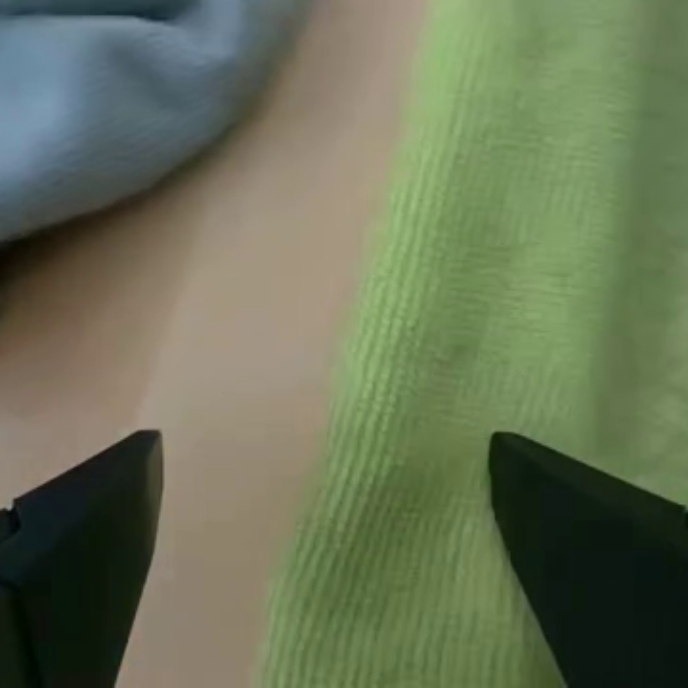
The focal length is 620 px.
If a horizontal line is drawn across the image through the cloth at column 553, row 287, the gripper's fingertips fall below it.
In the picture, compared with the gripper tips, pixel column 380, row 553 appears lower.
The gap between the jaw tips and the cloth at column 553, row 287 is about 0.054 metres.
